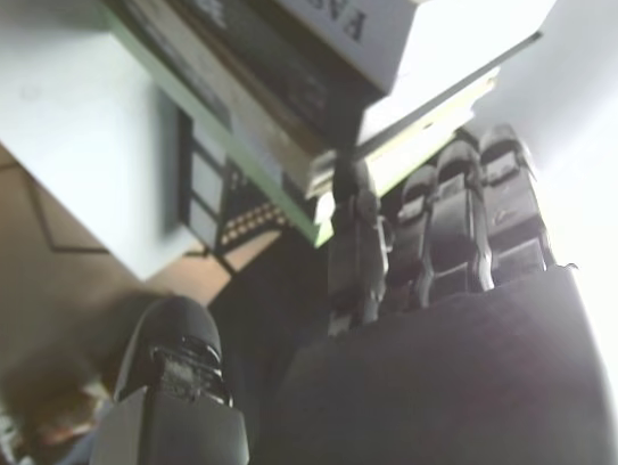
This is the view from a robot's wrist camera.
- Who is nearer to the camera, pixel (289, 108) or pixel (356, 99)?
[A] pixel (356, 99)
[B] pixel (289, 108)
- [A]
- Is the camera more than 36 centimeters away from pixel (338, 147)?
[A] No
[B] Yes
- [A]
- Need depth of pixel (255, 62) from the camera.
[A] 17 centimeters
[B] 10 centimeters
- [A]
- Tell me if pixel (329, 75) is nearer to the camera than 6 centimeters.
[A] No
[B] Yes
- [A]
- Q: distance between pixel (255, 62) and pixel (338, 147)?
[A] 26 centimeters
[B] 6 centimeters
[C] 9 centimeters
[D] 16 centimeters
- [B]
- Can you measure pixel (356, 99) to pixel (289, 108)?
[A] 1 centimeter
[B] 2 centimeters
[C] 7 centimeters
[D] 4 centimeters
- [D]
